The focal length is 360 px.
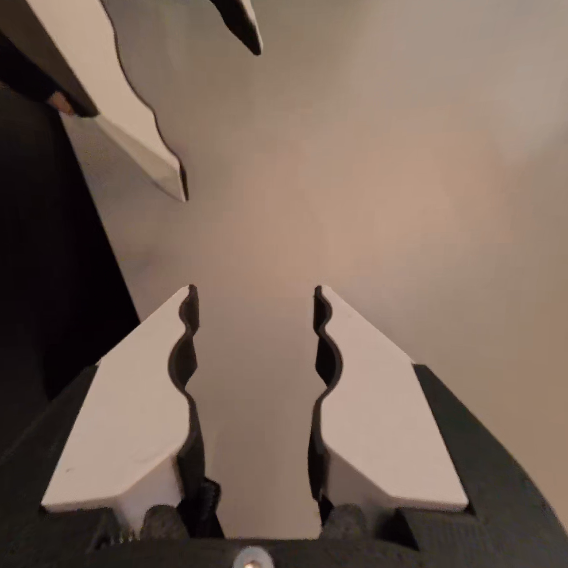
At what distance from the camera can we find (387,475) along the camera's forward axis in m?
0.064

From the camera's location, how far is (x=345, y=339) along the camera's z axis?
102 mm

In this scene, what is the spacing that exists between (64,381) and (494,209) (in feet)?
1.113

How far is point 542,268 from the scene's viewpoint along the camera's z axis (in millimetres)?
296

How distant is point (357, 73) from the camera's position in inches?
12.68

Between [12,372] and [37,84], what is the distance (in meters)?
0.156

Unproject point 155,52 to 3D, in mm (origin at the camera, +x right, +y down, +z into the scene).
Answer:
(-100, -171, 285)

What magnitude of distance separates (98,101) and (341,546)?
16.9 centimetres

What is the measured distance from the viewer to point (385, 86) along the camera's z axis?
1.063 ft

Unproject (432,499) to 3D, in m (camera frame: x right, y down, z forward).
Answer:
(0.026, 0.038, 0.060)

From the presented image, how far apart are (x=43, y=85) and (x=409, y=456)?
185mm

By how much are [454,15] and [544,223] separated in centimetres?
21.1

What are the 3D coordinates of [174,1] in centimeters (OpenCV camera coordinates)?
(-9.0, -21.9, 30.5)

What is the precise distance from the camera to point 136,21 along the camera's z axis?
0.953 ft

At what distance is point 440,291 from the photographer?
0.270 meters

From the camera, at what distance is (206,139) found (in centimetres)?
27.0

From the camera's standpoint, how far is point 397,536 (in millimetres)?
60
